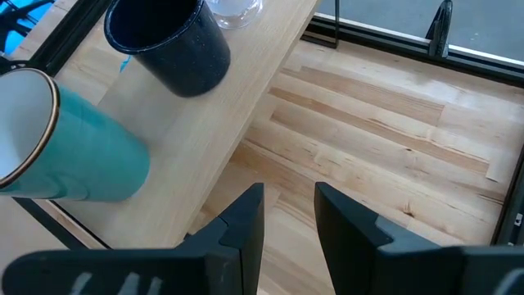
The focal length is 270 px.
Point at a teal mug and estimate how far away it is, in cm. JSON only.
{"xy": [74, 158], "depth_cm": 20.4}
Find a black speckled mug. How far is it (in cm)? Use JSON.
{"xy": [190, 70], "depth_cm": 26.1}
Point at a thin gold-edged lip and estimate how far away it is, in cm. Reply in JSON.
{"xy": [13, 175], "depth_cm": 17.9}
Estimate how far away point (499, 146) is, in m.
0.35
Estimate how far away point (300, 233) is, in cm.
37.3
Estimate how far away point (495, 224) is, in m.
0.32
